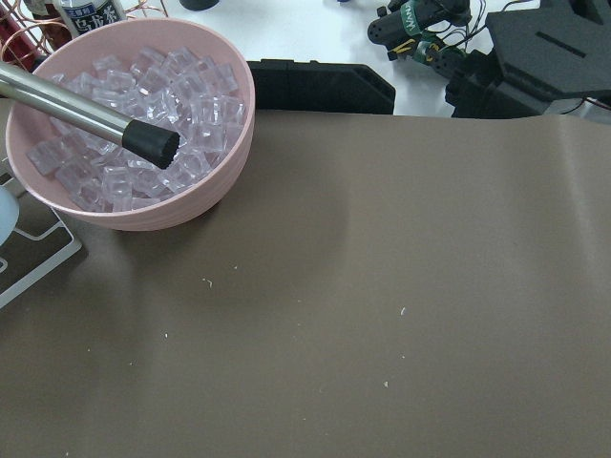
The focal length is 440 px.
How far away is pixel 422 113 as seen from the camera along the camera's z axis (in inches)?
22.72

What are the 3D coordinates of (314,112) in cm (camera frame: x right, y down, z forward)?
(0.9, -12.4, 45.9)

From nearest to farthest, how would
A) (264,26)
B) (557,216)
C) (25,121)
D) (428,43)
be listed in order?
(25,121), (557,216), (428,43), (264,26)

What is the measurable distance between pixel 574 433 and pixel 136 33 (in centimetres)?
47.5

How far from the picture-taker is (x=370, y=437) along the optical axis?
1.074 ft

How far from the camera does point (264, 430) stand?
0.333 metres

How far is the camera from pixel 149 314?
0.376m

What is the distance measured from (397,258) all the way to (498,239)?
90 mm

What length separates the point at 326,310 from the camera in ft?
1.211

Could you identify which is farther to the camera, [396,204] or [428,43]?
[428,43]

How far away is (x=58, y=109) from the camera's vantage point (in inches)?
13.31

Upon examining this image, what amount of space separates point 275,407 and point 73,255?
0.229 meters

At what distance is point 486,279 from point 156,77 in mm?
333

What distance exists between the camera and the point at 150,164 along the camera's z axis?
1.216ft

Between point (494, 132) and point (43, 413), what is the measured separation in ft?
1.531

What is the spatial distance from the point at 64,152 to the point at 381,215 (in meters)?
0.277

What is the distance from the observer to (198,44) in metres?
0.388

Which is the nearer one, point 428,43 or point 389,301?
point 389,301

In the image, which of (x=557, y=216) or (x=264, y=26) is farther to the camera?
(x=264, y=26)

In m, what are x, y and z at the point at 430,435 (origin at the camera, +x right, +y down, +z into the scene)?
(0.091, 0.150, 0.326)

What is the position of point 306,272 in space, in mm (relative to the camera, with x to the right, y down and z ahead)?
(1, 35, 384)

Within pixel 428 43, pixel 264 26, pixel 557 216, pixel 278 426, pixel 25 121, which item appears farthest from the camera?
pixel 264 26

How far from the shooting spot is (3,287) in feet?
1.272
